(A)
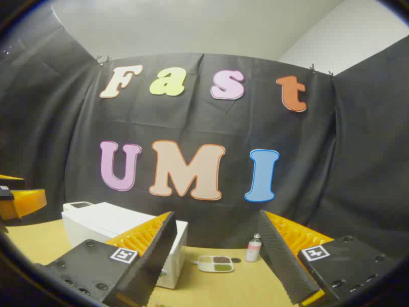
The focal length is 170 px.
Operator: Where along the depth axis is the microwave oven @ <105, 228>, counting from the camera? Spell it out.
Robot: Forty-three centimetres.
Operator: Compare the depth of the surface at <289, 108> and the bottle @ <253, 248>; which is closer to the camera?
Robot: The bottle @ <253, 248>.
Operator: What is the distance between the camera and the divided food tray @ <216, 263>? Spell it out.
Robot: Sixty-one centimetres.
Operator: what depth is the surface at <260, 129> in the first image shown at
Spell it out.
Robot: Eighty-three centimetres.
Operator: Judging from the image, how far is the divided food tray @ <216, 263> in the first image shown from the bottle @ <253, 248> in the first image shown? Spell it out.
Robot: Twenty centimetres.
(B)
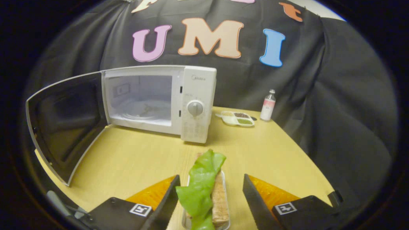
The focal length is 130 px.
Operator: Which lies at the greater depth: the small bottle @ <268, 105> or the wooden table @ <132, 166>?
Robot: The small bottle.
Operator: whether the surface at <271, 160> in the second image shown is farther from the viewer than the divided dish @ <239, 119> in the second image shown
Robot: No.
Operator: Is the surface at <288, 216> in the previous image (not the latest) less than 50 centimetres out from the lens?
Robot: No.
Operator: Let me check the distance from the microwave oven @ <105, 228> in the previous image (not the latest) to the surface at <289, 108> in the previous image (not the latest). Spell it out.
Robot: One hundred eleven centimetres.
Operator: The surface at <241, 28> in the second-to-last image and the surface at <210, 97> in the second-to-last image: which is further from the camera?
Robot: The surface at <241, 28> in the second-to-last image.
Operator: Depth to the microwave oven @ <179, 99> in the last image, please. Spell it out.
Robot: Thirty-eight centimetres.
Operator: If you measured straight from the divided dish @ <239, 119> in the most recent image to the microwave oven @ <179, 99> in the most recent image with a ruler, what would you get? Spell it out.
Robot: Thirty-seven centimetres.
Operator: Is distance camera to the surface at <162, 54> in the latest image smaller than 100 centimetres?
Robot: Yes.
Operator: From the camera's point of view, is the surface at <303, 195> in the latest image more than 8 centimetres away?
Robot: Yes.
